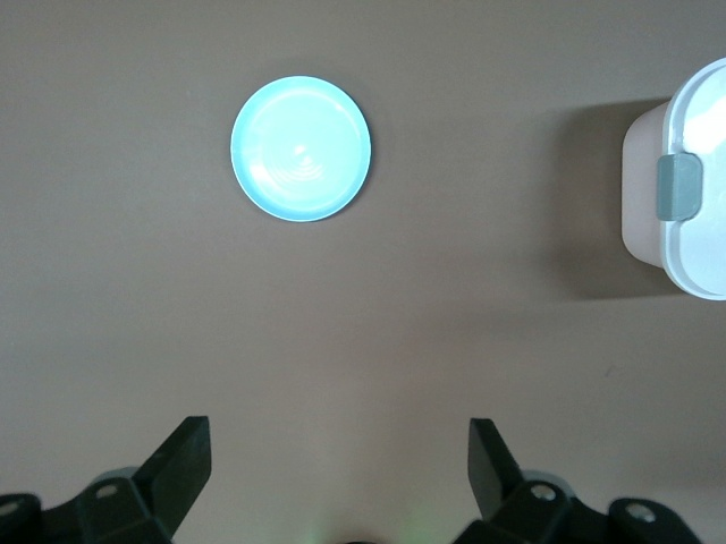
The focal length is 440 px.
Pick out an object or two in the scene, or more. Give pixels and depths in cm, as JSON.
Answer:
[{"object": "blue plate", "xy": [301, 149], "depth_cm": 58.4}, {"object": "box", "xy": [682, 187], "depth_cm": 42.7}]

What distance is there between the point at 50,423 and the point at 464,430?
63.4 cm

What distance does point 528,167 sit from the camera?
58.2 cm

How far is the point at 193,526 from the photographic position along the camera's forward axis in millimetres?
693

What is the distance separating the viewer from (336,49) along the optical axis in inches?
22.37

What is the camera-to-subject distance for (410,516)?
67.3cm

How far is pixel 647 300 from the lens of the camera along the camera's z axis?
23.78 inches

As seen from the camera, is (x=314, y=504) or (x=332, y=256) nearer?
(x=332, y=256)

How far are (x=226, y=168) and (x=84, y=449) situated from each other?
49.2cm

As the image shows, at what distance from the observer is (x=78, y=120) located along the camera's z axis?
1.960 ft

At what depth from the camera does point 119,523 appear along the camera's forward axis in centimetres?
9.1

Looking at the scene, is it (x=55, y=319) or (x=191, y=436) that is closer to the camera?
(x=191, y=436)

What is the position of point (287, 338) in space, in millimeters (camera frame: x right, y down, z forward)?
(-114, 89, 635)

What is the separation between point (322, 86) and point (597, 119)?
0.359 meters

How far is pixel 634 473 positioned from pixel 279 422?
0.533 metres

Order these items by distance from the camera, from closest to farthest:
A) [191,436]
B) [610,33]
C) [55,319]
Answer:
[191,436], [610,33], [55,319]

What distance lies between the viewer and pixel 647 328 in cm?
61.0

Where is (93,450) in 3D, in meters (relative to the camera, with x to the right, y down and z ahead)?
(-0.425, 0.271, 0.679)
